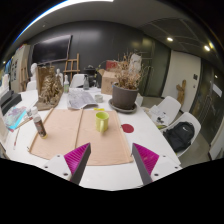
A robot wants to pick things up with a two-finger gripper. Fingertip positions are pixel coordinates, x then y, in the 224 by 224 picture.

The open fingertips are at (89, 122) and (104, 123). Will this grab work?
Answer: No

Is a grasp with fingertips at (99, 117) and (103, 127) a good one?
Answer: No

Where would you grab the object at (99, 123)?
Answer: [[94, 121], [109, 122]]

